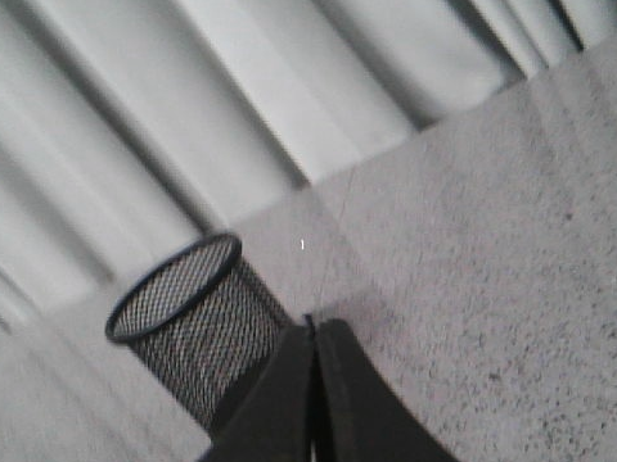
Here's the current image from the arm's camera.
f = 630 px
camera-to-spot at pixel (525, 200) minus camera-to-bucket at (189, 324)? Report lengths in cm. A rough figure will do.
9
How far does the spot at pixel (59, 316) sit from the bucket at (189, 324)? Report lengths in cm. A rough figure will do.
55
The spot at pixel (288, 113) is how far from the camera? Report lengths in cm. A rough figure will do.
65
